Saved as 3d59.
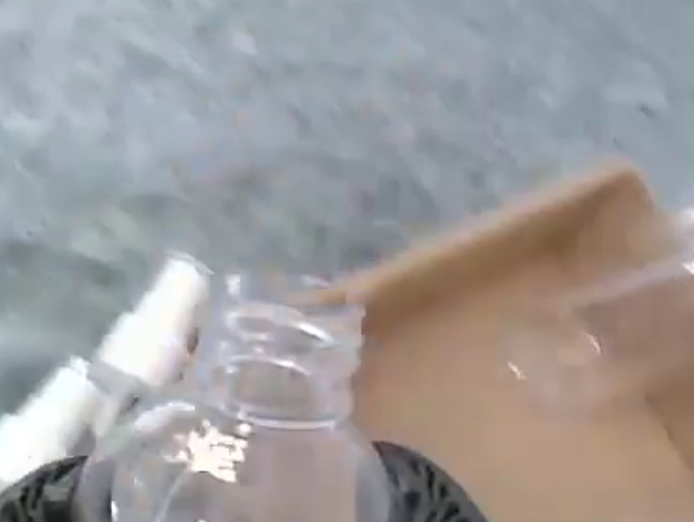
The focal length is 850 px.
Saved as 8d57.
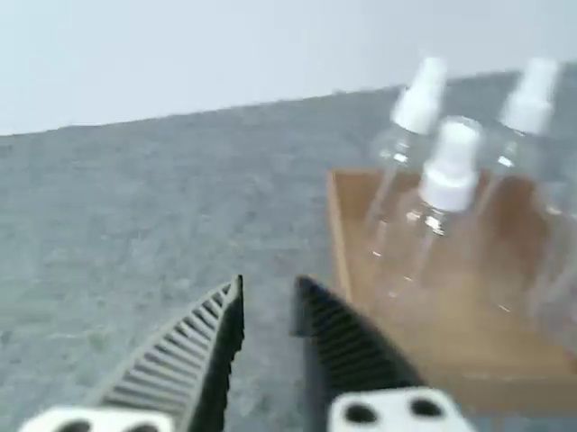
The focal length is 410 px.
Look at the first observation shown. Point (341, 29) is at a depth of 13.1 inches.
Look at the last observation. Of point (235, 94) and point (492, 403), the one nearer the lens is point (492, 403).
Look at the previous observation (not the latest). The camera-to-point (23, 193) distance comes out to 10.4 inches.
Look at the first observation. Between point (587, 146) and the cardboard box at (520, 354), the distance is 3.6 inches.
